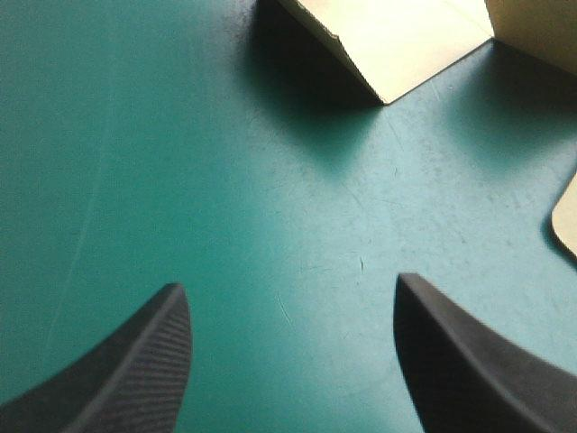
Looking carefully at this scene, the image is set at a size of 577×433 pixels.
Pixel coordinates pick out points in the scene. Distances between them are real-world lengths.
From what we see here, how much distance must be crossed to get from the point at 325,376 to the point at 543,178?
181 mm

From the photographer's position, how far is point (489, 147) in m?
0.295

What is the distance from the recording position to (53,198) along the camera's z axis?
1.038 ft

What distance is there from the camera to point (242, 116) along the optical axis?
0.330 meters

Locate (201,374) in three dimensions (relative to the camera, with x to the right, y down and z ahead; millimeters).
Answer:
(-46, 100, 249)

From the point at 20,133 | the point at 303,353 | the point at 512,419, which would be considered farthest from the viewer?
the point at 20,133

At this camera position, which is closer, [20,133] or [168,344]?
[168,344]

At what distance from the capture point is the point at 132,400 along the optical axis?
3.19 inches

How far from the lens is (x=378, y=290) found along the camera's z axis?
26.0 cm

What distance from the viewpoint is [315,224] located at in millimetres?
283

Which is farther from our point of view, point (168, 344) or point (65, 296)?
point (65, 296)

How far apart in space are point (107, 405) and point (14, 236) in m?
0.282

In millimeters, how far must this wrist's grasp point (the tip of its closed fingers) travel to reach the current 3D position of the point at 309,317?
143

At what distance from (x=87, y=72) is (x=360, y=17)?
226 millimetres

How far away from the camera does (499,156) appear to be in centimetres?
29.1

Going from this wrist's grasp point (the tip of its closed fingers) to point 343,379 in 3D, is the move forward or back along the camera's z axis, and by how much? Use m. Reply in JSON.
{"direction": "forward", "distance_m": 0.121}

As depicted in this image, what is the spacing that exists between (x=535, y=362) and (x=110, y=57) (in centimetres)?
38.0

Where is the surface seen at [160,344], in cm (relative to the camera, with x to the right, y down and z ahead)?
(-2.7, 3.2, 9.6)

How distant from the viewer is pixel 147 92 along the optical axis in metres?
0.352

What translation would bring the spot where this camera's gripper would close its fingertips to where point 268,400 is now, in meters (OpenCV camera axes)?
(-0.011, 0.079, 0.120)

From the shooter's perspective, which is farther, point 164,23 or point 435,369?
point 164,23

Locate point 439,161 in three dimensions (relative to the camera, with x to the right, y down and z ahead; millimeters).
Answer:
(102, -21, 294)

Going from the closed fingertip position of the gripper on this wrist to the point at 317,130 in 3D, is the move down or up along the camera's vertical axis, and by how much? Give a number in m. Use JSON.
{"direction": "up", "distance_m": 0.077}

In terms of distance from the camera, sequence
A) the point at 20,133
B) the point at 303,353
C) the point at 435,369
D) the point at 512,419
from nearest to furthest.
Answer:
the point at 512,419 < the point at 435,369 < the point at 303,353 < the point at 20,133

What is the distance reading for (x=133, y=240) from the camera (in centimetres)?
29.4

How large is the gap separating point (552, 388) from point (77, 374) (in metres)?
0.076

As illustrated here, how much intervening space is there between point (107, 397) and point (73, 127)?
31.6 cm
